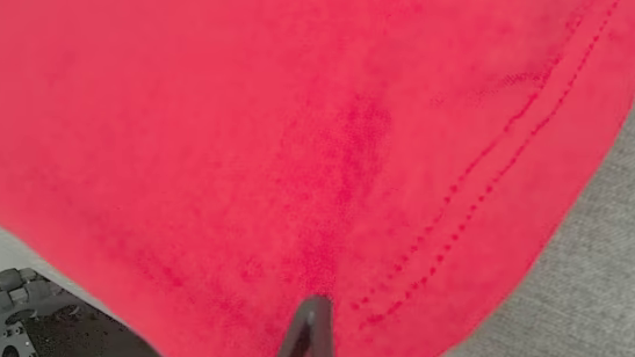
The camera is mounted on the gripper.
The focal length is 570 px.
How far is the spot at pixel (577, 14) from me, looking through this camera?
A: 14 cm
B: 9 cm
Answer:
A
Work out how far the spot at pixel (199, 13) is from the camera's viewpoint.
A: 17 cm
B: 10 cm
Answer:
A
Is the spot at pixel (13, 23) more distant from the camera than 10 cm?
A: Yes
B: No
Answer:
A
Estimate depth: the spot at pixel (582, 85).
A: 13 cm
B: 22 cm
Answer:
A
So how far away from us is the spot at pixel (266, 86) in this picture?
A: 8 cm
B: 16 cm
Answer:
B
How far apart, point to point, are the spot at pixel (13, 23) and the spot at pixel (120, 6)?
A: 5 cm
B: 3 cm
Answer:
A
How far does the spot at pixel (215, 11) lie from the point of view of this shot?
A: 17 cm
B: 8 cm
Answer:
A
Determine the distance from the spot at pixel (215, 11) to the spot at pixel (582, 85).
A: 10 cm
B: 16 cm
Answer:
A
